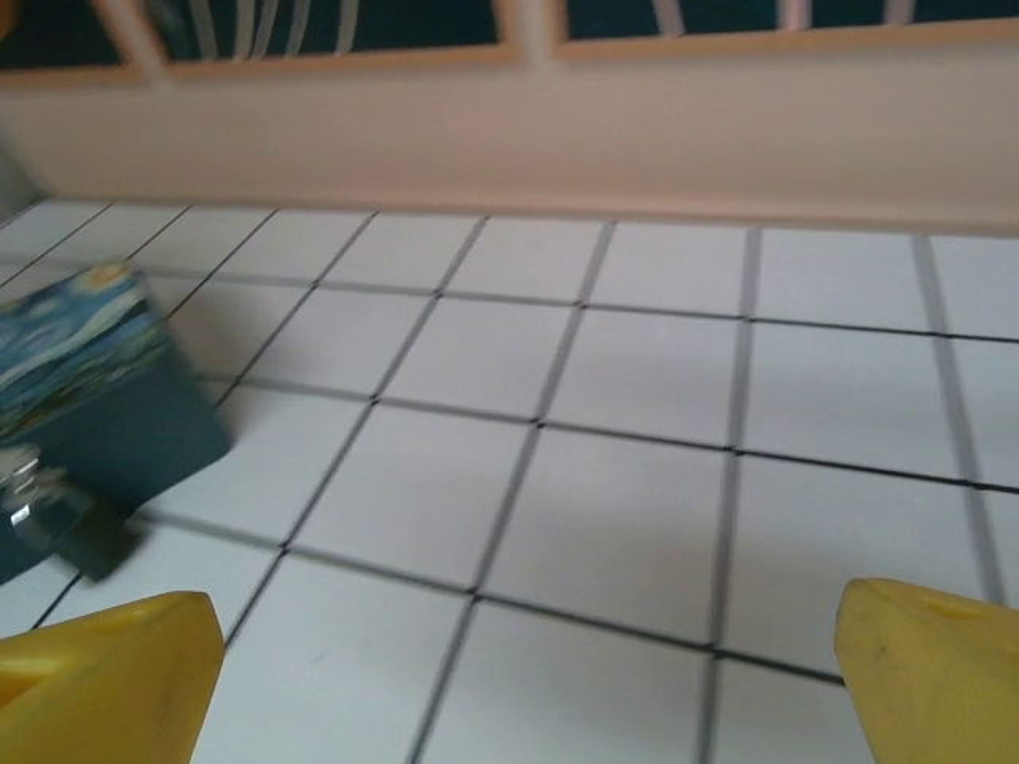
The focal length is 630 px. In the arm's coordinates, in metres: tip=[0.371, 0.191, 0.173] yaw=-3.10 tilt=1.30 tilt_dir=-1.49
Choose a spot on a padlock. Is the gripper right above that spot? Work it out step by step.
Padlock: at (72, 534)
Where the gripper would land: below the picture
Offset right in the picture ≈ -0.233 m
Offset up in the picture ≈ 0.128 m
Picture right, in the arm's axes = (cos(yaw), sin(yaw)) = (cos(-3.10), sin(-3.10)) = (-0.999, -0.042)
Picture up, in the arm's axes = (-sin(yaw), cos(yaw)) = (0.042, -0.999)
Move = offset right × picture right + offset up × picture up = -0.233 × (-0.999, -0.042) + 0.128 × (0.042, -0.999) = (0.238, -0.118) m
Goal = tip + move = (0.371, 0.191) + (0.238, -0.118) = (0.609, 0.073) m
Distance to move = √(0.238² + (-0.118)²) = 0.266 m
Lined up (within 0.02 m)? 0.266 ≥ 0.02, so no
